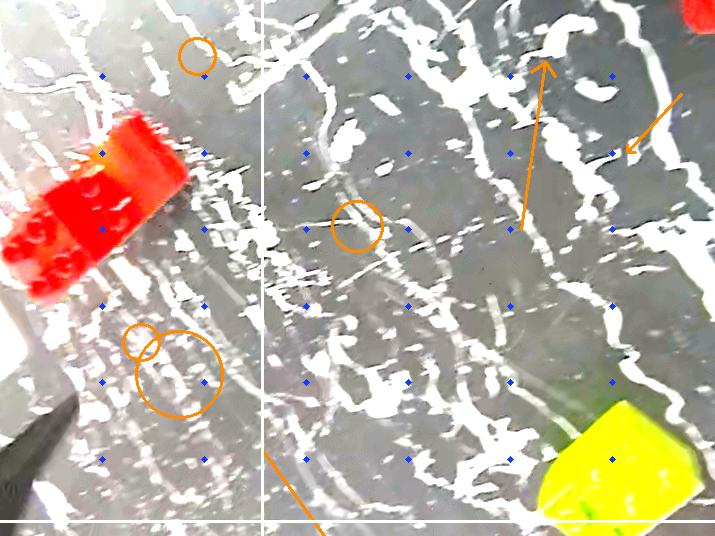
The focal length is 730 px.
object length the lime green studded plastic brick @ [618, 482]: 0.052 meters
